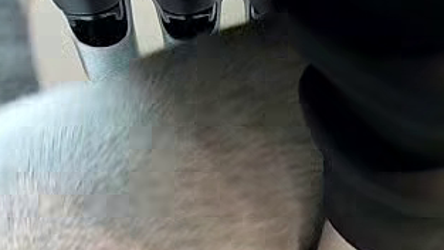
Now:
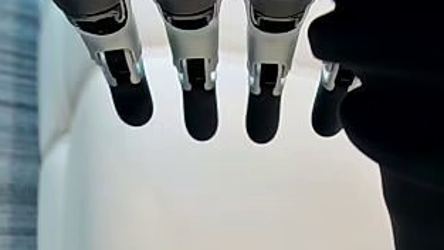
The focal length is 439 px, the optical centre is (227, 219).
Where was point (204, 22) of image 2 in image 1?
on the gripper
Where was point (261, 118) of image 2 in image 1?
moved
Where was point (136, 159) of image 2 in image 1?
out of view
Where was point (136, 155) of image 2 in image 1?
out of view
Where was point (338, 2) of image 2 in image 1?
on the gripper
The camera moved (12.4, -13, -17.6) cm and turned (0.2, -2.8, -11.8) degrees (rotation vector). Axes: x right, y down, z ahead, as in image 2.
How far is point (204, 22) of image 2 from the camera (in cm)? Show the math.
In image 1: it moves with the camera, so can't triangulate
Depth ≈ 13.5 cm
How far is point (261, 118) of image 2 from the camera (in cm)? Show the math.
In image 1: it moved, so can't triangulate
Depth ≈ 18.7 cm
